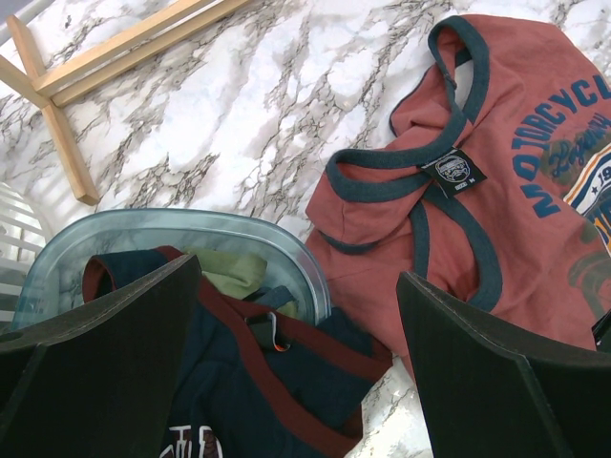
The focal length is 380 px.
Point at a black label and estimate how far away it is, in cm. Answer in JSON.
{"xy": [456, 174], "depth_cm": 29.2}
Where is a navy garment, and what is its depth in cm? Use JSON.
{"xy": [246, 401], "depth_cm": 26.9}
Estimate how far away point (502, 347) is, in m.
0.07
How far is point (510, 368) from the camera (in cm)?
6.4
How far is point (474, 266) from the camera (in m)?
0.29
